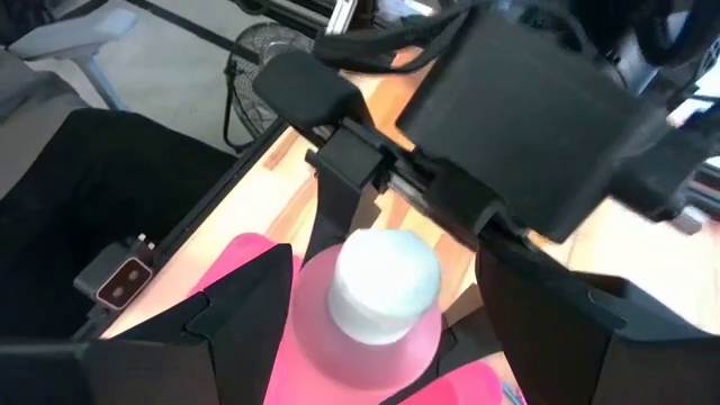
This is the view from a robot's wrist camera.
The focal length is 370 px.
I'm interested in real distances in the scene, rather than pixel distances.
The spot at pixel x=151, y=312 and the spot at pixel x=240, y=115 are 40.9 inches apart.
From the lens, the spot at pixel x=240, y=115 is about 50.2 inches away.
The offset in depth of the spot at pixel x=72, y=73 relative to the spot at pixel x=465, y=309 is 24.0 inches.
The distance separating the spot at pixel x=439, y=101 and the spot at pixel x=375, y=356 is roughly 2.7 inches.
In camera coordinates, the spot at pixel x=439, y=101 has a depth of 3.1 inches.
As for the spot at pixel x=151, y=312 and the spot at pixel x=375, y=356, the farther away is the spot at pixel x=151, y=312.
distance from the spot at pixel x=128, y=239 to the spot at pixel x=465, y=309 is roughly 12.4 inches
